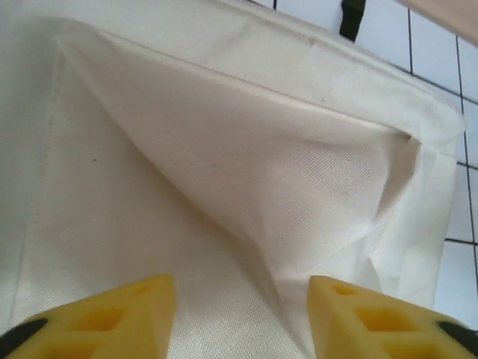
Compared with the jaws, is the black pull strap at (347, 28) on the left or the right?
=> right
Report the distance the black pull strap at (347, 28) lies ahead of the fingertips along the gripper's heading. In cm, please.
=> 30.5
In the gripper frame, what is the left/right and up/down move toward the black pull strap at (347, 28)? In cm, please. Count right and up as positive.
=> [12.1, 8.0]
